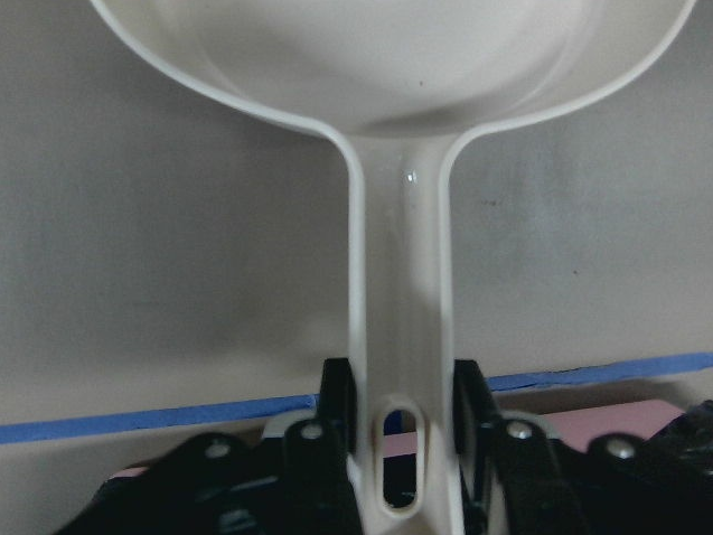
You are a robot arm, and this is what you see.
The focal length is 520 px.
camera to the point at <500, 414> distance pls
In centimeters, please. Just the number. 11.9
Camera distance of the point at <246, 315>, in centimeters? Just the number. 23.6
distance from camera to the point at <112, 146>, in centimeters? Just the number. 22.1
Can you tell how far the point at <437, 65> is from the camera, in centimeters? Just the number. 22.1
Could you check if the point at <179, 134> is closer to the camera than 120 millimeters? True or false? false
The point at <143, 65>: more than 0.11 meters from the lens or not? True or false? true
